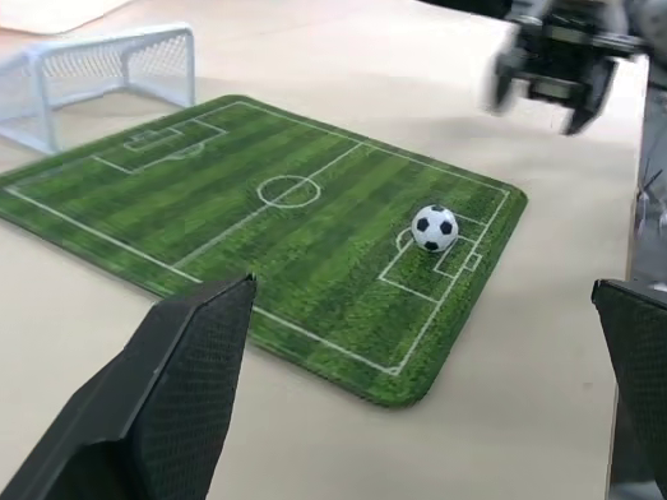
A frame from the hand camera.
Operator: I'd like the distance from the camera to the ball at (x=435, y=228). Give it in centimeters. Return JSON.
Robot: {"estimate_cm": 24}
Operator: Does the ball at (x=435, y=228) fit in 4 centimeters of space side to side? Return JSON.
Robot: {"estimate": true}
